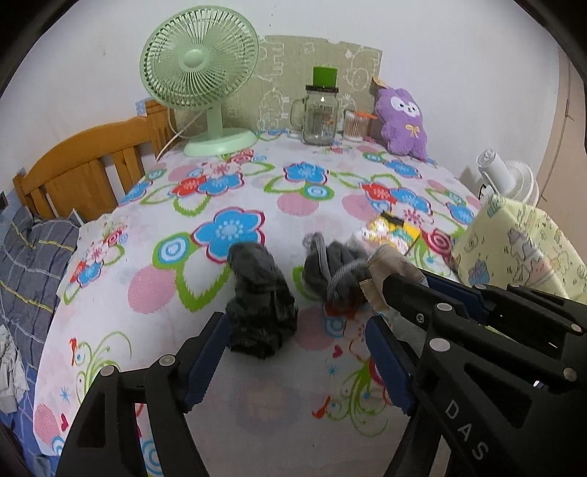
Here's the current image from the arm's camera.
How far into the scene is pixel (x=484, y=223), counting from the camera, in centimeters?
I'd say 16.2 cm.
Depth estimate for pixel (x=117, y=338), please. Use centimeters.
It's about 14.3 cm away.
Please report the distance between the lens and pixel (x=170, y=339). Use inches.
Maybe 6.0 in.
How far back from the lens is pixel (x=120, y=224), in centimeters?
Around 24.9 cm.
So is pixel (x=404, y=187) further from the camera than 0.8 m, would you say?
No.
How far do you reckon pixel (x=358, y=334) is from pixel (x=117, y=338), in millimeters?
Straight line: 207 mm.
